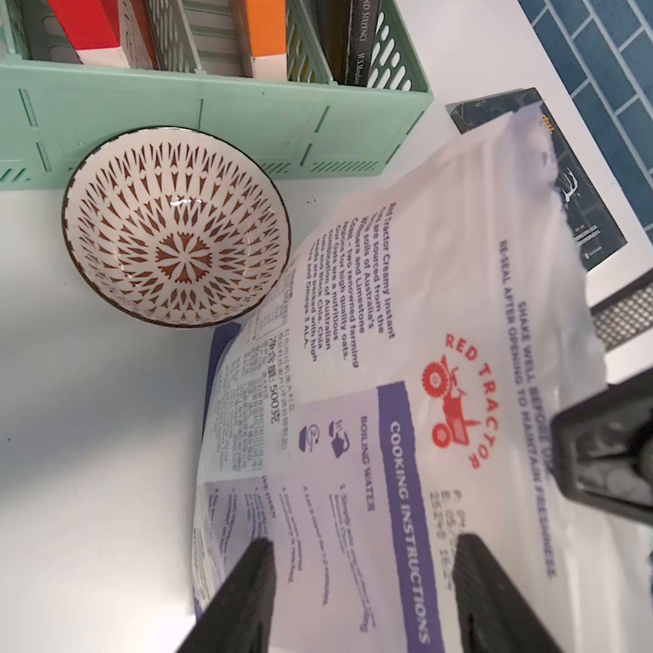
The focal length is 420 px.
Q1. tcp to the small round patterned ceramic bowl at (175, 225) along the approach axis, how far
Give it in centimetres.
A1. 20.1 cm

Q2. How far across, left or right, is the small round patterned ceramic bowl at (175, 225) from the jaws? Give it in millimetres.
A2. left: 122 mm

